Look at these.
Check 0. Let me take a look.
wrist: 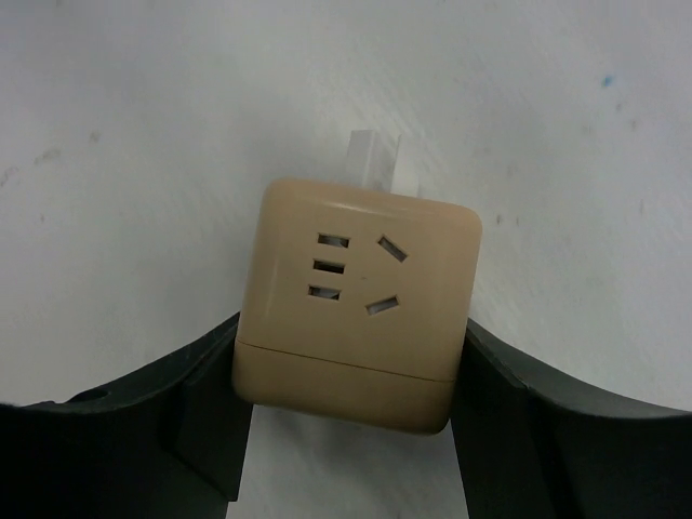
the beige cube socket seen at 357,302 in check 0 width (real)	0.055 m
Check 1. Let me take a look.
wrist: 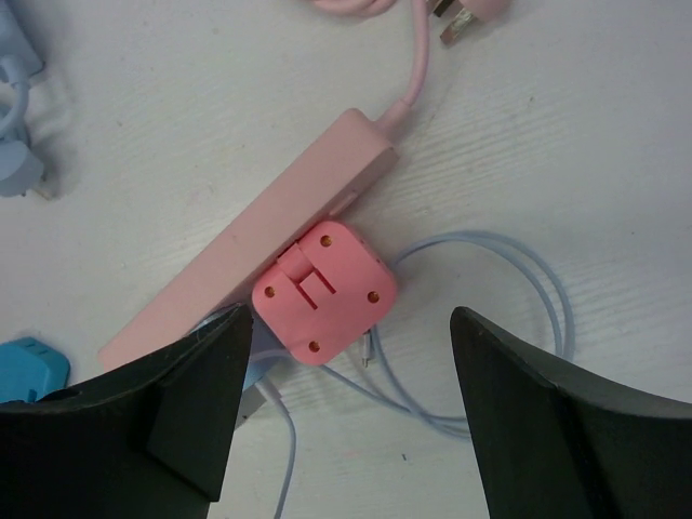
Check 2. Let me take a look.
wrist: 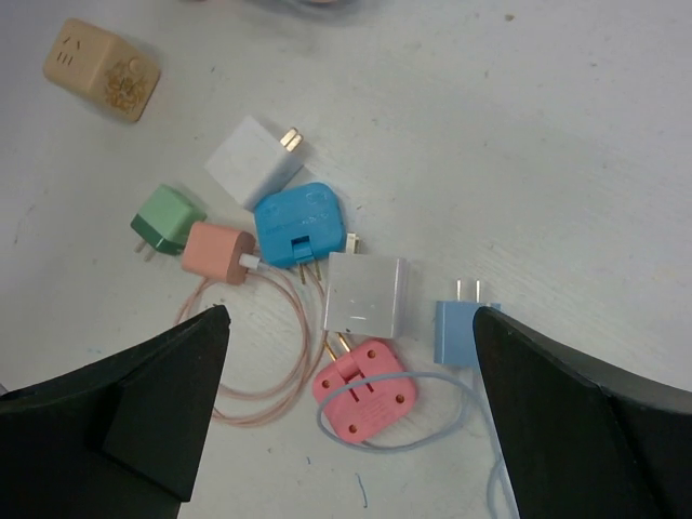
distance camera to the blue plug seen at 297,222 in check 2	0.318 m
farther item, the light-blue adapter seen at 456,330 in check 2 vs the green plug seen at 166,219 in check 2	the green plug
